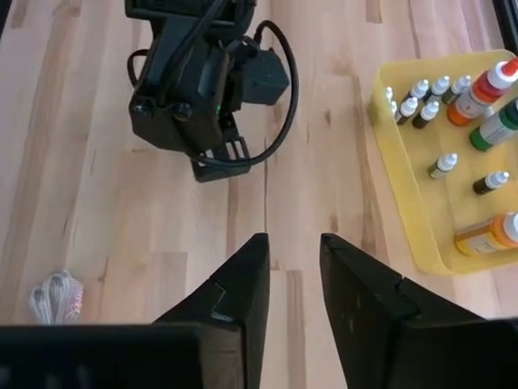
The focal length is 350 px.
Q: If someone accidentally deleted half the image and the white cap at pixel (428, 111) vanished, which half went, right or left?
a: right
b: left
A: a: right
Q: I want to add a text label beside the white cap at pixel (428, 111) on its side facing the gripper. Should it go to the right or left of the white cap at pixel (428, 111)?
a: left
b: right
A: a: left
